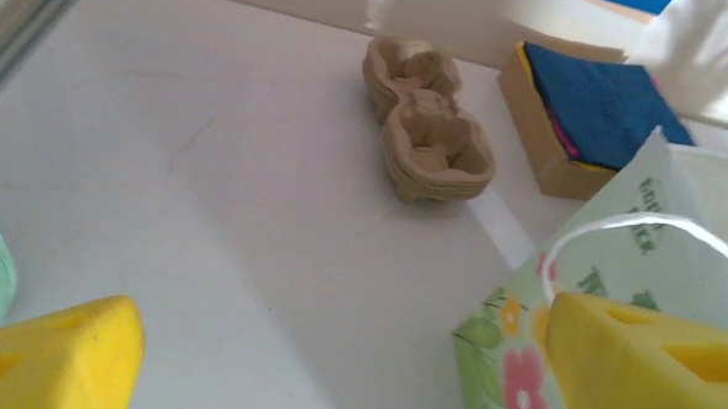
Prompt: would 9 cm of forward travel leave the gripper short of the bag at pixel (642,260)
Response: Yes

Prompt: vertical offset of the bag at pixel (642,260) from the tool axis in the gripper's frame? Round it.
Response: 8 cm down

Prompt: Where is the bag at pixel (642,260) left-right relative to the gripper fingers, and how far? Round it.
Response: 14 cm to the right

